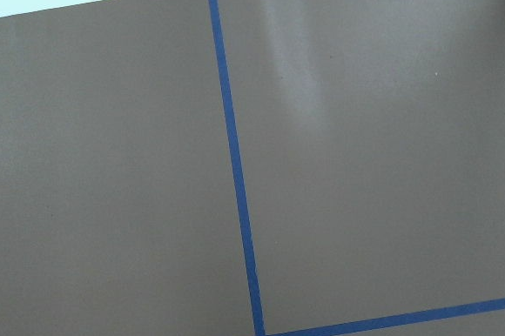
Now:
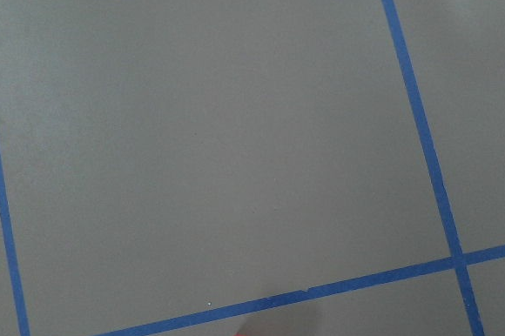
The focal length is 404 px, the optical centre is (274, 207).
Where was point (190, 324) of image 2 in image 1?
out of view
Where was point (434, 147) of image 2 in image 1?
[251, 238]
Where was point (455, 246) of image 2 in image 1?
[260, 328]
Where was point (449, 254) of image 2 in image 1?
[254, 335]
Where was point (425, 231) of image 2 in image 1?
[235, 312]
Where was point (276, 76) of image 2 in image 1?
[125, 163]
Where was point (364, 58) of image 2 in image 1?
[201, 156]
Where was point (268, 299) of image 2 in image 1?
out of view
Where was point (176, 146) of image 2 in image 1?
[28, 216]
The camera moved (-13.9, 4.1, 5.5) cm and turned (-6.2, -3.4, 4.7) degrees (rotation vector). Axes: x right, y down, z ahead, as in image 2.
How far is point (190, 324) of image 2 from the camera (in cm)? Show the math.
Match in image 1: out of view, so can't triangulate
Depth by eye ≈ 36.9 cm
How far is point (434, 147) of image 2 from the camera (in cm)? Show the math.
Match in image 1: (251, 238)
Lens distortion: small
Corrected for the turn = (251, 238) rotated by (6.2, 3.4, -4.7) degrees = (276, 195)
Shift in x = 276 − 434 = -158 px
Pixels from centre = 276 − 274 = 2 px
Depth = (focal length × move right − pixels from centre × move ahead) / shift = (404 × (-13.9) − 2 × 5.5) / (-158) = (-5615.6 − 11) / (-158) = -5626.6 / (-158) = 35.6 cm
